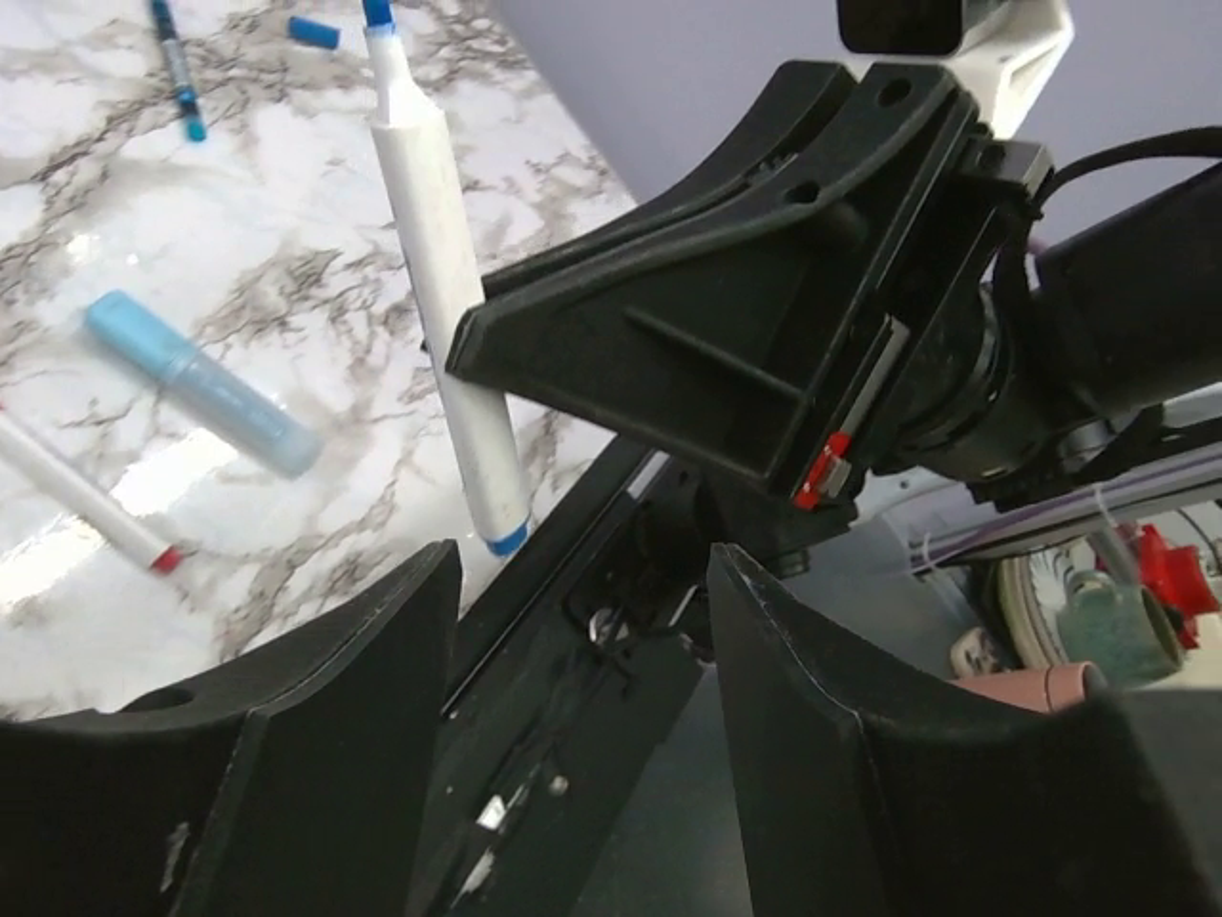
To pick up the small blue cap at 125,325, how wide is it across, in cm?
2.4 cm
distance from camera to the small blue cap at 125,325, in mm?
342 mm
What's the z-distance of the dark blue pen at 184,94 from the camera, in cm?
41.3 cm
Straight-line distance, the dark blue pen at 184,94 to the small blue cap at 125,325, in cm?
16.0 cm
